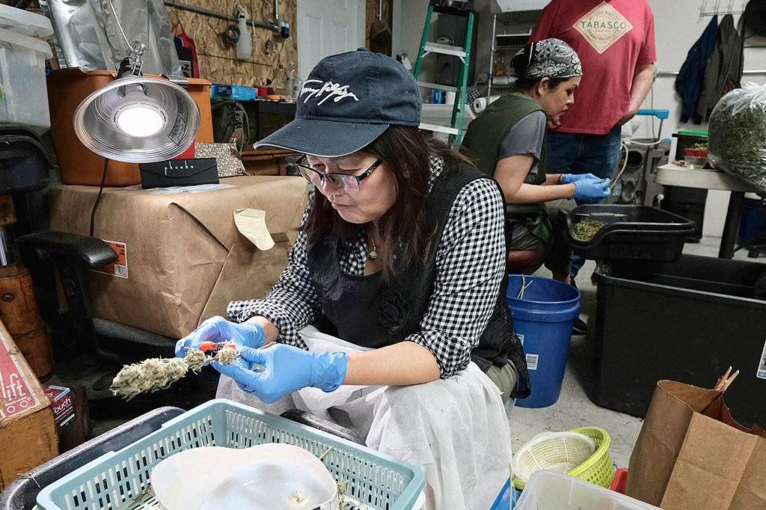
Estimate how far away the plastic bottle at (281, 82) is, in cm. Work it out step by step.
Opposite edges: (282, 64), (279, 94)
Actual size ≈ 25.9 cm
Size in the image = √((282 − 279)² + (94 − 64)²) = 30 px
Focal length ≈ 480 px
Depth = focal length × actual size ÷ size in the image = 480 × 25.9 ÷ 30 = 414.4 cm
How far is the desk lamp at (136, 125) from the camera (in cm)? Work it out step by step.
Opposite edges: (73, 119), (200, 119)
Actual size ≈ 33.9 cm
Size in the image = 200 − 73 = 127 px
Depth = focal length × actual size ÷ size in the image = 480 × 33.9 ÷ 127 = 128.1 cm
